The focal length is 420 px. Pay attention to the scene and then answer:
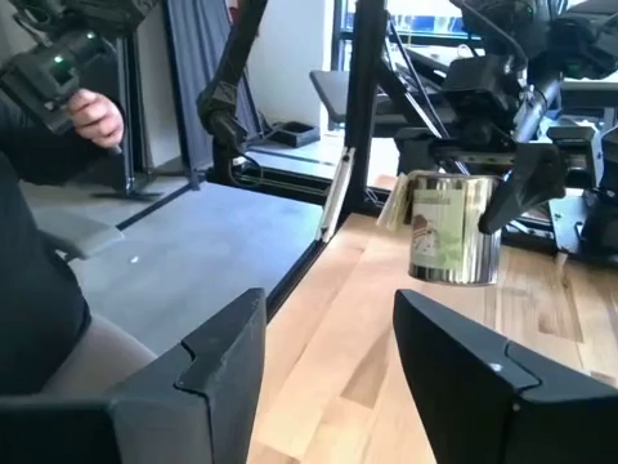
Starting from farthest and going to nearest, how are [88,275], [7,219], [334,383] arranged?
[88,275] → [7,219] → [334,383]

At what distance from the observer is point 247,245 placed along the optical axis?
2.156 meters

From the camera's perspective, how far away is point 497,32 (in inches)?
14.37

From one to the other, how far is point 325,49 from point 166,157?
1530 mm

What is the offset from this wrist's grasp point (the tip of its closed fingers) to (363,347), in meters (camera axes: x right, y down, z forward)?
(0.048, 0.099, 0.317)

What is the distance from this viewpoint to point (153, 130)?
2.907 metres

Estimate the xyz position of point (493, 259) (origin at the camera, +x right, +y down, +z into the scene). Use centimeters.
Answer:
(15.5, 2.3, 35.3)

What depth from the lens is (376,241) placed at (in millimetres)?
611

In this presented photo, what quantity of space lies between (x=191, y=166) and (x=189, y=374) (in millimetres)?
3056

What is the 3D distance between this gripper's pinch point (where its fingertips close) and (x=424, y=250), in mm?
269

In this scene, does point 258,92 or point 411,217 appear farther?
point 258,92

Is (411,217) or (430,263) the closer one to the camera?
(430,263)

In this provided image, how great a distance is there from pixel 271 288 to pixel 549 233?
0.405 m

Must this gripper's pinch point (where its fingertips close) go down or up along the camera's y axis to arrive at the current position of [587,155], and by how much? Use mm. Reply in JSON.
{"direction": "up", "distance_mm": 78}

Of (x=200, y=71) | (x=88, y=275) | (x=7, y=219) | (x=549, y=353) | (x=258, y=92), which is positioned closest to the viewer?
(x=549, y=353)

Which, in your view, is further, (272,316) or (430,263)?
(272,316)

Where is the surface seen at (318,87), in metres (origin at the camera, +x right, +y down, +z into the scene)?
(0.030, -0.462, 1.332)

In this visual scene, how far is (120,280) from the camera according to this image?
6.093ft

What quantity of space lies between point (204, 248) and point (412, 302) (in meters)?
2.101

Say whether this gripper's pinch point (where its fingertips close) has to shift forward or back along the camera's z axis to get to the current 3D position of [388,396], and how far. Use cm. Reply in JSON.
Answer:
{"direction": "forward", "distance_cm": 26.6}

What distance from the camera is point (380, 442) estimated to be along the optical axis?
0.335 m

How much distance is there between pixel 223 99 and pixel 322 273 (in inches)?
13.62

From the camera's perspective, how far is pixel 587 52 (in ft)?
1.289

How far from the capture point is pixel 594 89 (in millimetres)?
1021

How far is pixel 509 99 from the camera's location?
36.2cm

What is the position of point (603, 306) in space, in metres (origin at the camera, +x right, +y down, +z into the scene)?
(0.347, 0.088, 0.497)

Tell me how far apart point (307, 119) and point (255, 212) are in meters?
1.481
